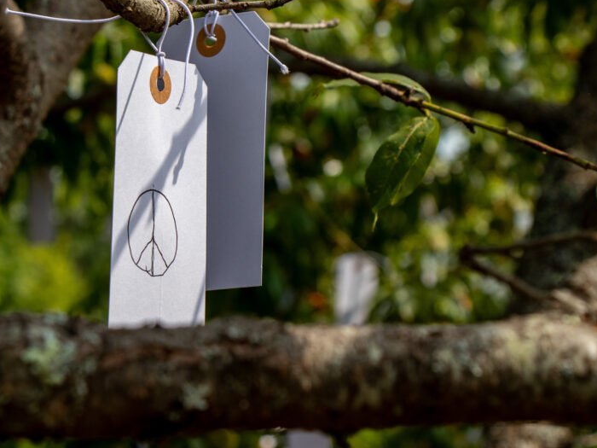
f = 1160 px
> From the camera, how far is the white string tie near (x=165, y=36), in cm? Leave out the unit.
51.4
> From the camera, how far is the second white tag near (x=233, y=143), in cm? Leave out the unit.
52.7
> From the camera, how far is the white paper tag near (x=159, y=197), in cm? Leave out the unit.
50.6
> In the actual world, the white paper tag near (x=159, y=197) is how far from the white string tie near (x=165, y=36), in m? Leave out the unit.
0.072
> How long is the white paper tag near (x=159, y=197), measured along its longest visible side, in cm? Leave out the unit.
11.4
